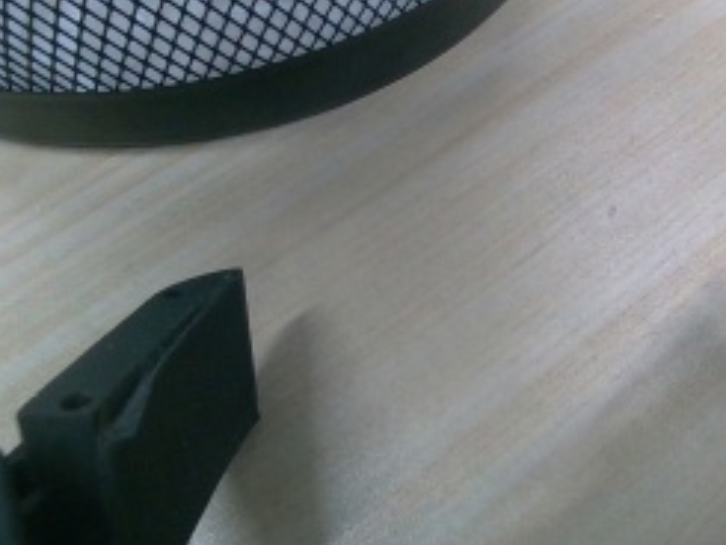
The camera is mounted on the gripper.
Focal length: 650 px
distance from camera to the spot at x=451, y=469? Reply in plain English.

Measured from the camera, the spot at x=451, y=469 is 11.9 centimetres away.

Depth to the spot at x=208, y=350, please. Reply in plain English.

In this image, the depth of the spot at x=208, y=350 is roughly 8.7 centimetres.

Work out how far the spot at x=84, y=537 is from the camera's viewpoint. Reply in plain English.

The spot at x=84, y=537 has a depth from the camera of 7.0 centimetres.

So how far away from us is the spot at x=694, y=211 in this picture? Reply in plain English.

The spot at x=694, y=211 sits 13.6 centimetres from the camera.

What's the camera depth reading for the spot at x=496, y=362? Reply in plain English.

The distance between the lens and the spot at x=496, y=362 is 12.7 centimetres.

Give me the range from the camera to the spot at x=703, y=170. Reply in plain English.

Judging by eye, the spot at x=703, y=170 is 14.0 centimetres from the camera.

What's the camera depth reading for the spot at x=87, y=119? Reply in plain English.

The spot at x=87, y=119 is at a depth of 15.3 centimetres.

Next, the distance between the spot at x=451, y=469 and the spot at x=84, y=537. Reply in plain English.

From the spot at x=451, y=469 to the spot at x=84, y=537 it is 6.7 centimetres.

